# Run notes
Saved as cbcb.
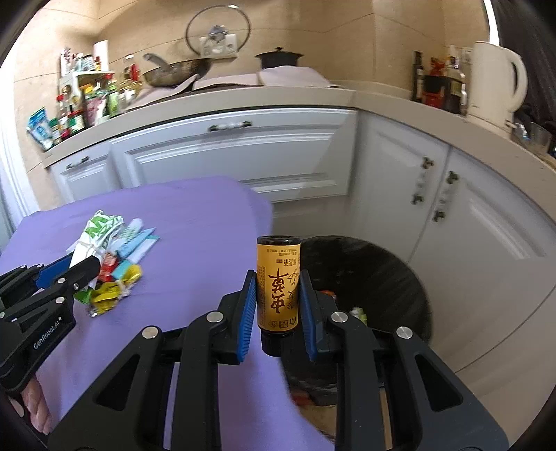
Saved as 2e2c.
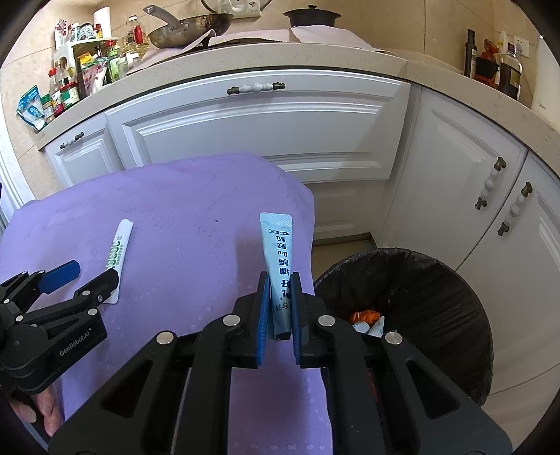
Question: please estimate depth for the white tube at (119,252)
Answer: 6.4 inches

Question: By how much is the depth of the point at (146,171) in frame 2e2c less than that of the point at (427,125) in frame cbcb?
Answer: 2.2 inches

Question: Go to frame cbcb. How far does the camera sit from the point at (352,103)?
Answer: 23.0 inches

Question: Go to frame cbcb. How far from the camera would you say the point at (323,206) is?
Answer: 32.6 inches

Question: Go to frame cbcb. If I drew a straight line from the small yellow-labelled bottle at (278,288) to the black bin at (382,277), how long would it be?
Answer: 12.0 inches

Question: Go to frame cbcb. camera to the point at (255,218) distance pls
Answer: 12.5 inches

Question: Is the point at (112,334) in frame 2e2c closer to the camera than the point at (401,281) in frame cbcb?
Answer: Yes

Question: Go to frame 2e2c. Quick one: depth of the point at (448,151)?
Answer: 14.3 inches

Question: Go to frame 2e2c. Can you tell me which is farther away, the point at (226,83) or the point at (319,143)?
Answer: The point at (319,143)

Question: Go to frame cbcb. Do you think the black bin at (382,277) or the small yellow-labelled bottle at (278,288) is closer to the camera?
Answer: The small yellow-labelled bottle

